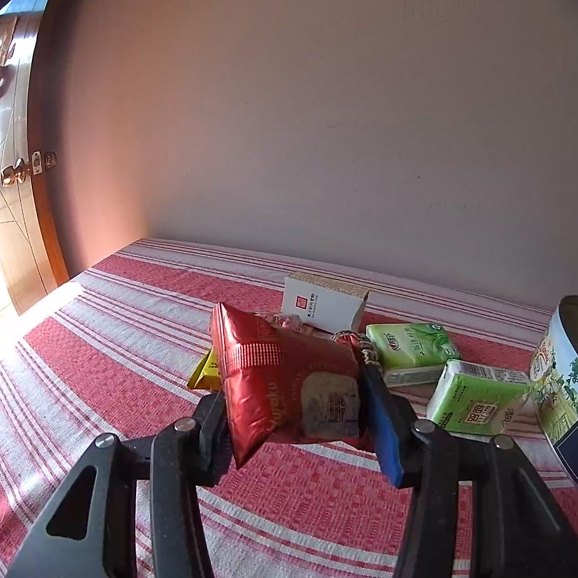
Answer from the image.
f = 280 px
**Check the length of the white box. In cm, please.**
I'd say 7.8 centimetres.

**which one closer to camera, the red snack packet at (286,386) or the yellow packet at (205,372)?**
It looks like the red snack packet is nearer.

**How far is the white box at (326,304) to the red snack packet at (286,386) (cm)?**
Estimated: 17.6 centimetres.

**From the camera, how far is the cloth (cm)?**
The cloth sits about 20.8 centimetres away.

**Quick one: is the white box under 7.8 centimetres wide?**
yes

